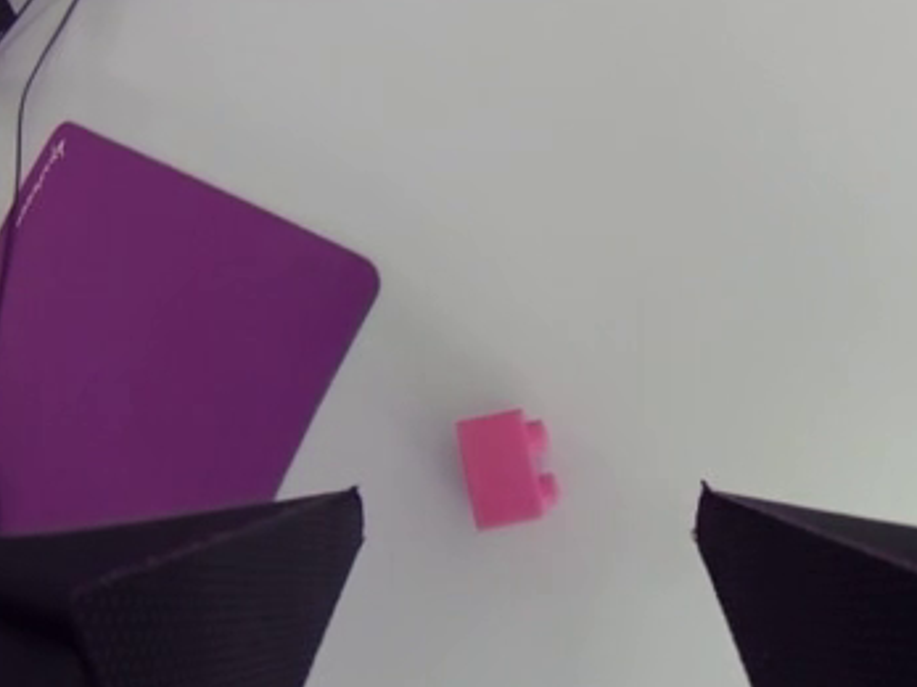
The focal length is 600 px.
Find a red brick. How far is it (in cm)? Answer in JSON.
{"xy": [503, 469], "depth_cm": 16.5}
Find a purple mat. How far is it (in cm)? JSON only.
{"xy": [141, 339], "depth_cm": 21.8}
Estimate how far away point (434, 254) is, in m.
0.214
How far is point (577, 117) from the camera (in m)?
0.221
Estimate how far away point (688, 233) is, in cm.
20.7
